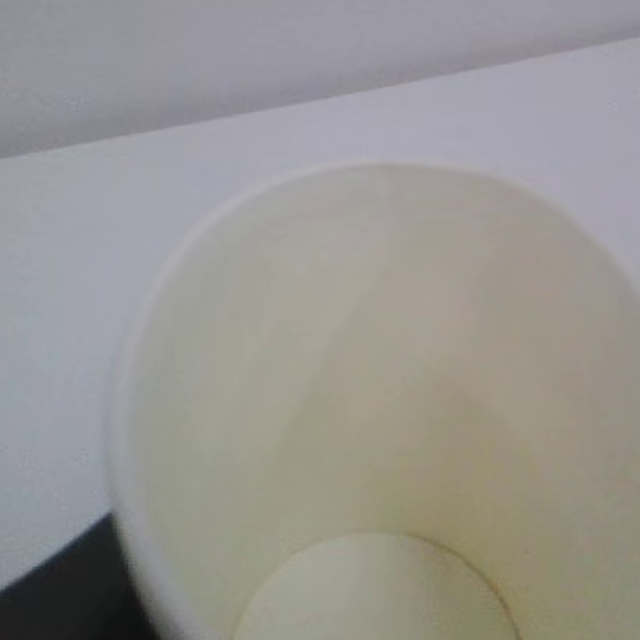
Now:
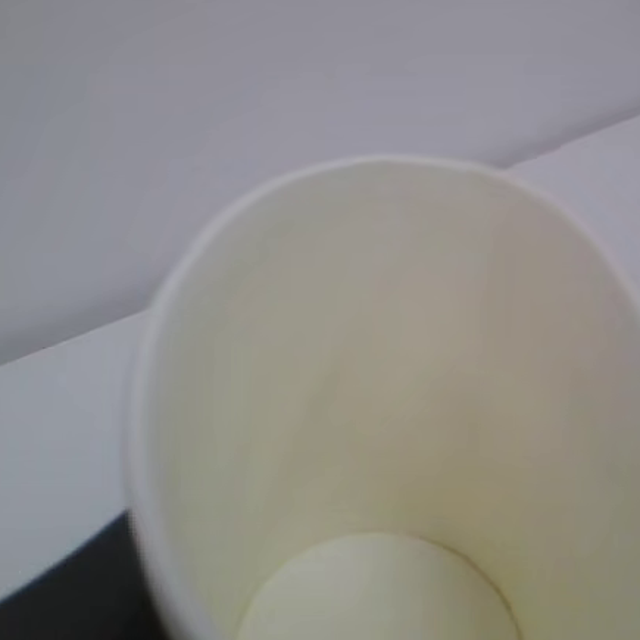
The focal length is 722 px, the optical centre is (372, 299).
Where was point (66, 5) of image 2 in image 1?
out of view
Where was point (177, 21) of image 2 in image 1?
out of view
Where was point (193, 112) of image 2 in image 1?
out of view
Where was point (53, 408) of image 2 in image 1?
[15, 209]
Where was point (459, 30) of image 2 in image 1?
out of view
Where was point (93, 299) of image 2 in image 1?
[79, 104]
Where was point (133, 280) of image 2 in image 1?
[128, 91]
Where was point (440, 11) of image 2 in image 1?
out of view
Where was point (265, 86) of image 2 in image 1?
out of view
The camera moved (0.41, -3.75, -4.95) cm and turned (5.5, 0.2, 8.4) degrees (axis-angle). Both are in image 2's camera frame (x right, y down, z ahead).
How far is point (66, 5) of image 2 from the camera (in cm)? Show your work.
Match in image 1: out of view, so can't triangulate
Depth: about 31.4 cm
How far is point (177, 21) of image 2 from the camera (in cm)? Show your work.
Match in image 1: out of view, so can't triangulate
Depth: about 34.3 cm
